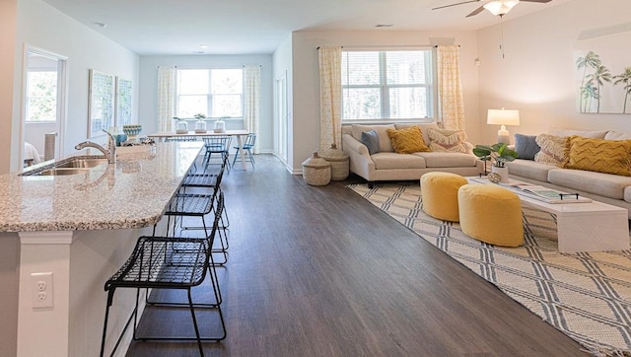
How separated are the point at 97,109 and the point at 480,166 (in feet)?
23.4

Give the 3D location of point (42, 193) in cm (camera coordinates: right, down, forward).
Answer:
(-112, 6, 148)

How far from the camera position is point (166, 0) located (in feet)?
16.1

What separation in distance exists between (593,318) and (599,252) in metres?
1.25

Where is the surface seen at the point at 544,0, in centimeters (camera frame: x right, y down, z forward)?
(256, -199, 400)

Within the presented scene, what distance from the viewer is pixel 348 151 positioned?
6465 mm

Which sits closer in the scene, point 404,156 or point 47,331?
point 47,331

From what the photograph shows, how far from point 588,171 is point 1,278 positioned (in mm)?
5142

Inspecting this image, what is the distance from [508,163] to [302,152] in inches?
138

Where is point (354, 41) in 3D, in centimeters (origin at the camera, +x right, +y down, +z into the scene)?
(73, -256, 672)

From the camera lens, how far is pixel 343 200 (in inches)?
197

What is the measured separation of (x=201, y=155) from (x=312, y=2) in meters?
5.81

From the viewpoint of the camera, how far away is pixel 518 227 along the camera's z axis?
3.03 meters

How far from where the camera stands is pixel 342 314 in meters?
2.06

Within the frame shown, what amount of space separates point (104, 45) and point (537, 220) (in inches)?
318

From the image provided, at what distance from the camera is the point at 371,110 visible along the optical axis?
6988mm

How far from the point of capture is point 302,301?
2211mm

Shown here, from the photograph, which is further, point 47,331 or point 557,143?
point 557,143

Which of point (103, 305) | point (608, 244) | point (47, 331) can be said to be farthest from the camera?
point (608, 244)

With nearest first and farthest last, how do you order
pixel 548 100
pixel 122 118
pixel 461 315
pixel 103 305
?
pixel 103 305
pixel 461 315
pixel 548 100
pixel 122 118

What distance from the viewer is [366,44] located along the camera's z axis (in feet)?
22.1

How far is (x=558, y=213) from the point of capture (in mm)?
2891

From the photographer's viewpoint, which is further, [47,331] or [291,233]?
[291,233]
